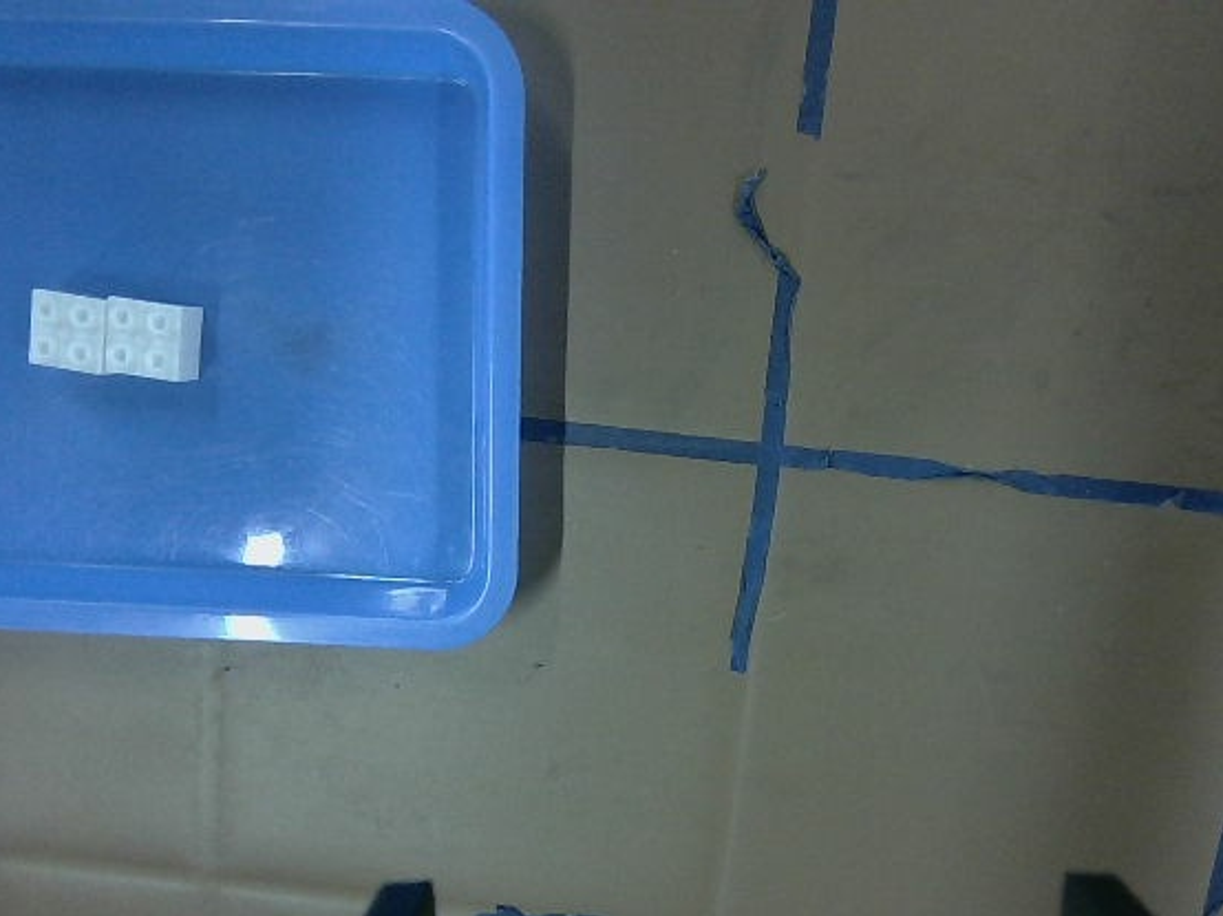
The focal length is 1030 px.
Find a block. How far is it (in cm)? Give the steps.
Location: (67, 321)
Edges: (32, 329), (104, 334)
Size in pixels = √((104 − 32)² + (334 − 329)²) = 72 px
Actual size ≈ 3.2 cm
Distance = focal length × actual size / size in pixels = 1030 × 3.2 / 72 = 45.8 cm
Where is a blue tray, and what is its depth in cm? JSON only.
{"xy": [301, 171], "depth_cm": 43.7}
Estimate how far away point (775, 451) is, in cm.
45.1
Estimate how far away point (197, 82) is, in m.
0.43
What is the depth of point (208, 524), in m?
0.47
